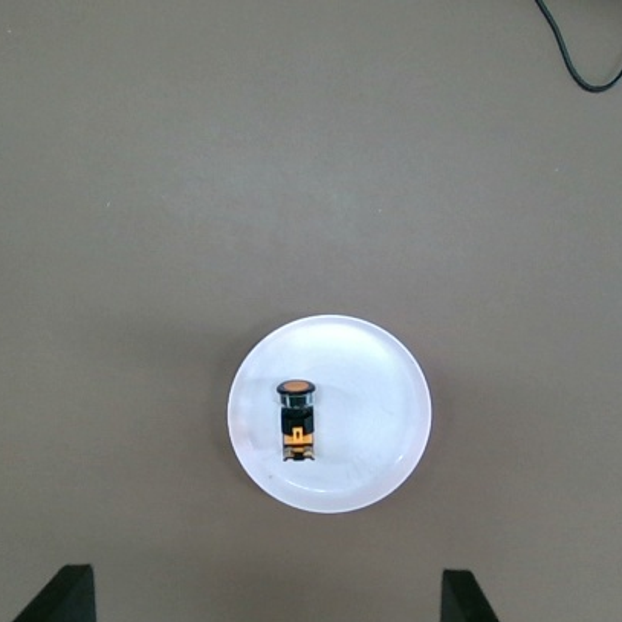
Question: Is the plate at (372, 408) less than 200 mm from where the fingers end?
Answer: Nope

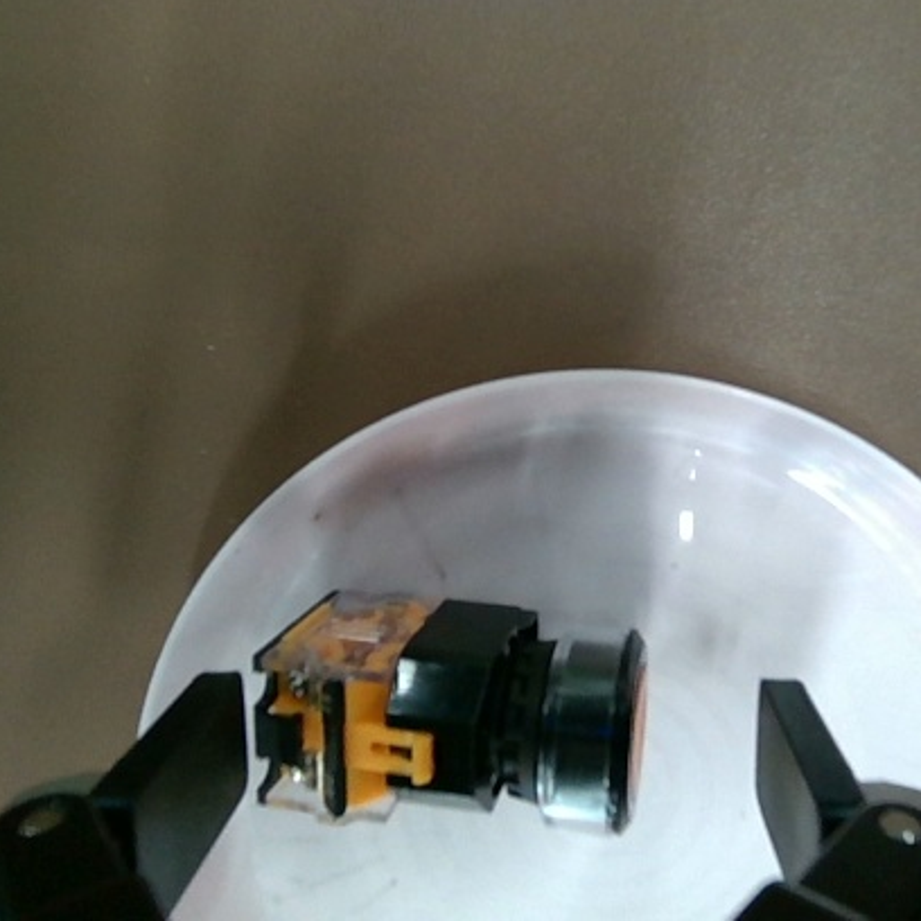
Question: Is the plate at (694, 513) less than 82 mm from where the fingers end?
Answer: Yep

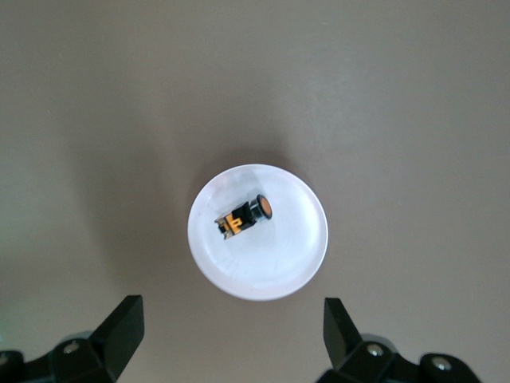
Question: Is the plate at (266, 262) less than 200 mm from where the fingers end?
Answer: Nope

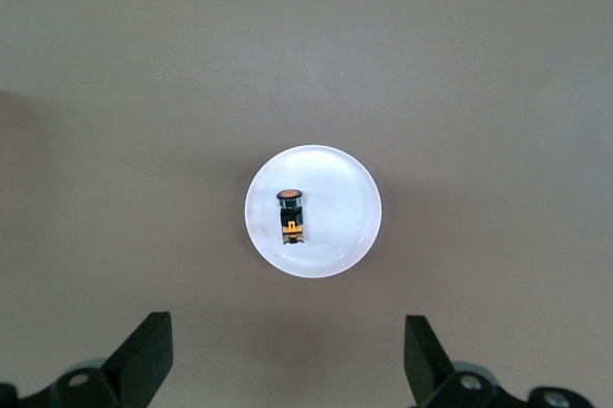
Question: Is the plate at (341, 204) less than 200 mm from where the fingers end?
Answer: Nope

